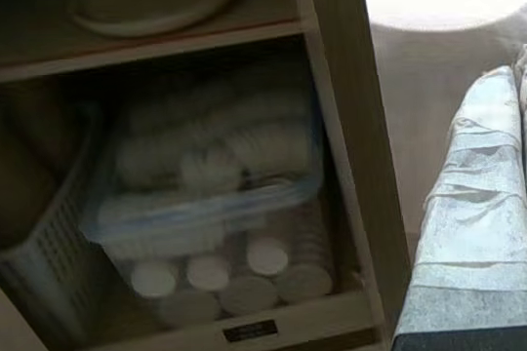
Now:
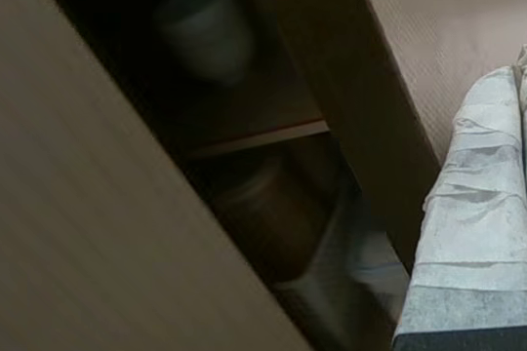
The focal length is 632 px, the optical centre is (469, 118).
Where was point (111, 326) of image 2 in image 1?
out of view
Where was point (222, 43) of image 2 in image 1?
out of view
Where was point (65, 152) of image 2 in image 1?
out of view
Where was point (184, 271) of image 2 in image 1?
out of view
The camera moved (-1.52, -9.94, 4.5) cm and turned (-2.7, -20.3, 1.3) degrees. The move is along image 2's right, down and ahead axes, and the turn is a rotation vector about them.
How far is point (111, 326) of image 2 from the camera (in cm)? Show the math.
Same point in image 1: out of view, so can't triangulate
Estimated depth: about 85.1 cm
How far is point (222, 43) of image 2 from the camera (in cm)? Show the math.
Same point in image 1: out of view, so can't triangulate
Estimated depth: about 87.0 cm
